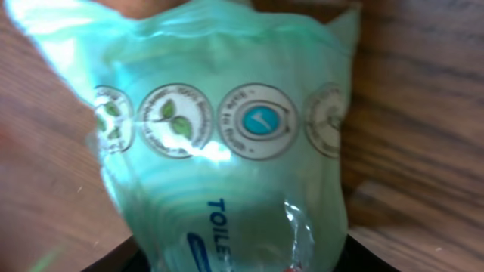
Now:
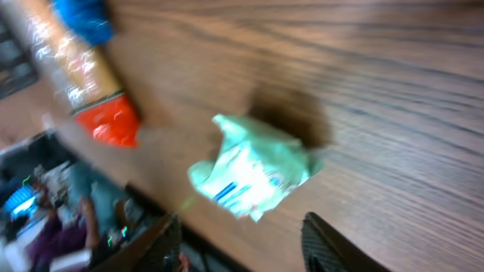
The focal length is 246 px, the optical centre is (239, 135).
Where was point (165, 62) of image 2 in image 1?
[20, 51]
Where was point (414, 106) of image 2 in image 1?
[465, 208]
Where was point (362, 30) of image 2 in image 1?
[424, 75]
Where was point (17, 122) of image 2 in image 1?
out of view
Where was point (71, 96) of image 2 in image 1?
out of view
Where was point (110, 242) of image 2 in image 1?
out of view
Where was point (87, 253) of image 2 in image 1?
out of view
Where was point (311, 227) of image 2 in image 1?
on the gripper
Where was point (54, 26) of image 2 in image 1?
out of view
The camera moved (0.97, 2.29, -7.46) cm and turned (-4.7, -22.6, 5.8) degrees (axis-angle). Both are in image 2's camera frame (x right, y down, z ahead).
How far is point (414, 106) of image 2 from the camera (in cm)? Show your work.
In image 1: (465, 208)
Lens distortion: small
Corrected for the turn = (465, 208) rotated by (4.7, 22.6, -5.8) degrees = (770, 185)
Disparity in x = 770 - 414 = 356 px
Pixels from centre = 770 - 239 = 531 px
Depth = (focal length * move right - pixels from centre * move ahead) / disparity = (246 * 0.97 - 531 * (-7.46)) / 356 = (238.62 - (-3961.26)) / 356 = 4199.88 / 356 = 11.8 cm
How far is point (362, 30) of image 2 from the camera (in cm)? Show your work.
In image 1: (424, 75)
Lens distortion: small
Corrected for the turn = (424, 75) rotated by (4.7, 22.6, -5.8) degrees = (656, -27)
Disparity in x = 656 - 362 = 294 px
Pixels from centre = 656 - 239 = 417 px
Depth = (focal length * move right - pixels from centre * move ahead) / disparity = (246 * 0.97 - 417 * (-7.46)) / 294 = (238.62 - (-3110.82)) / 294 = 3349.44 / 294 = 11.4 cm
